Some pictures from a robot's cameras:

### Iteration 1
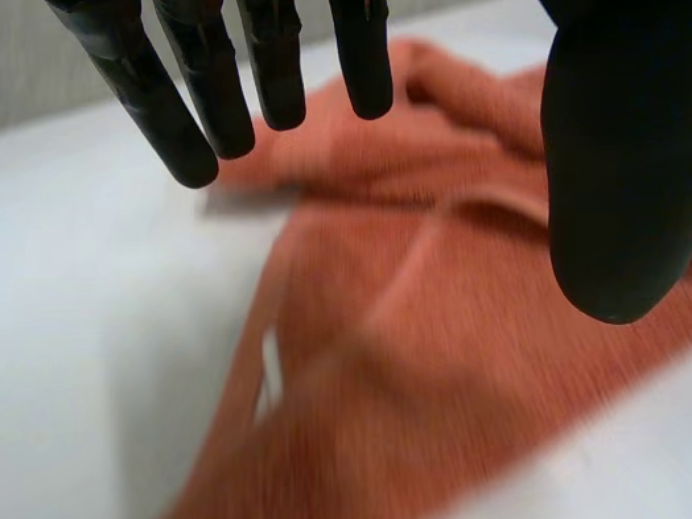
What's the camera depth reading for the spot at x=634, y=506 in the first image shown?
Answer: It's roughly 20.8 cm from the lens.

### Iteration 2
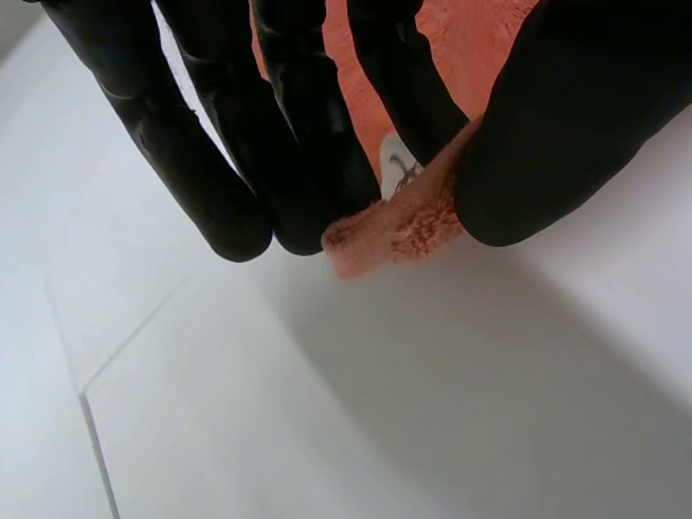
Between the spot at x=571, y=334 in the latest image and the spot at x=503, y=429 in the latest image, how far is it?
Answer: Straight line: 4.2 cm.
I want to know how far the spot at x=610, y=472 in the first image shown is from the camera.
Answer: 21.9 cm or so.
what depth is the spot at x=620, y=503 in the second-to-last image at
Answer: Approximately 21.0 cm.
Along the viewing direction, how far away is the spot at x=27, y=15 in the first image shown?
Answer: Approximately 53.2 cm.
